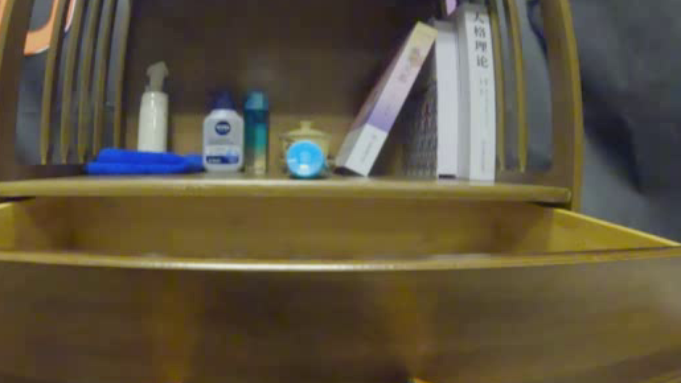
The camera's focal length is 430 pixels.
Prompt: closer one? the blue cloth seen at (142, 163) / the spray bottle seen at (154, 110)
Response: the blue cloth

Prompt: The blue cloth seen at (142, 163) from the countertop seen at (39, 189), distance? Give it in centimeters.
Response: 19.8 cm

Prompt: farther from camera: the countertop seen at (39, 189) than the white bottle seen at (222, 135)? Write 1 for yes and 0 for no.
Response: 0

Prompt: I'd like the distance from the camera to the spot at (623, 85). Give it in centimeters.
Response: 74.9 cm

